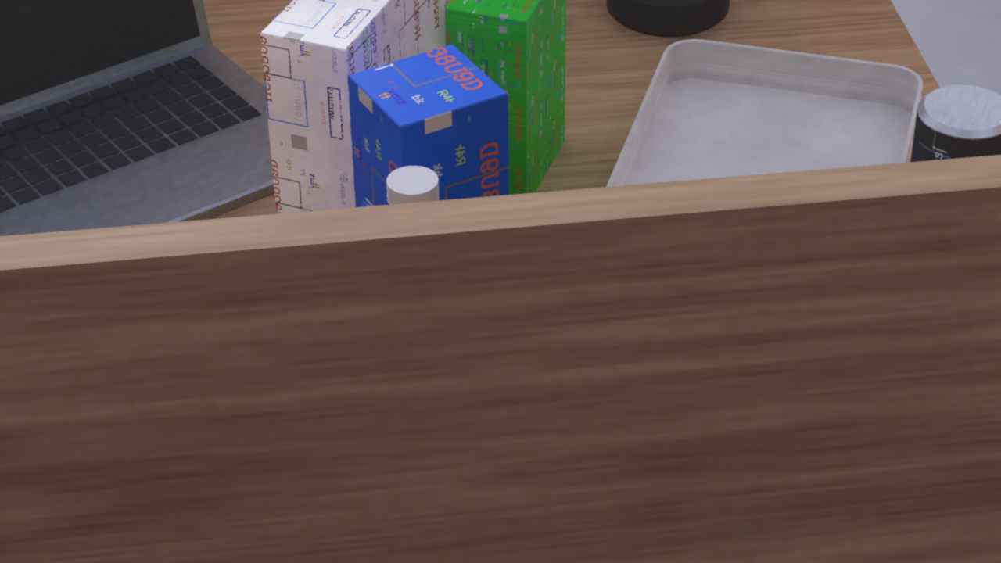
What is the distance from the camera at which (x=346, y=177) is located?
1404 mm

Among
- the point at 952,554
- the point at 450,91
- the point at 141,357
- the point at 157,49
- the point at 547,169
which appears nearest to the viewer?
the point at 141,357

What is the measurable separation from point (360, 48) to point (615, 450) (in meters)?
0.626

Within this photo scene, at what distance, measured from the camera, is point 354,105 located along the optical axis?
1.311m

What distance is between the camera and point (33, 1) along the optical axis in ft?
5.381

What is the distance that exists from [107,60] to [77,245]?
1.000 meters

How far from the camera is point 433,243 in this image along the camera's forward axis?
0.725 m

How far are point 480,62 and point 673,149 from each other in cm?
19.6

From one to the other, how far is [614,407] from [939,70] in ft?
8.047

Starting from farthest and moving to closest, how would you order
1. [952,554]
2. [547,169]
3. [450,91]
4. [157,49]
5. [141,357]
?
1. [157,49]
2. [547,169]
3. [450,91]
4. [952,554]
5. [141,357]

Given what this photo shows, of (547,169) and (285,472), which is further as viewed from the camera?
(547,169)

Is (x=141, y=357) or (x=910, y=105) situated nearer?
(x=141, y=357)

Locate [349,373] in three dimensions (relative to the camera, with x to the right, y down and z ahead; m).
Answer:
(-0.054, 0.033, 0.754)

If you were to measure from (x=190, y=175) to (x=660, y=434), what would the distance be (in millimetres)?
856

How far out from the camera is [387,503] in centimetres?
79.3

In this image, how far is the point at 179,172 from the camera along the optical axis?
5.205 ft

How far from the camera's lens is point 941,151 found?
1.432 meters

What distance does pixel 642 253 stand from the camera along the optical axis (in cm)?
73.9

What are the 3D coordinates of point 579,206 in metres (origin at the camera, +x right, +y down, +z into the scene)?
(0.028, -0.026, 0.735)

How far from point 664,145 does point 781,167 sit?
0.092 metres

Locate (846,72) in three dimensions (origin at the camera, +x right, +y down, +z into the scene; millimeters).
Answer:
(272, -165, 1664)

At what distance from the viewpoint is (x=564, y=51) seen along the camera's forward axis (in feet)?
5.196
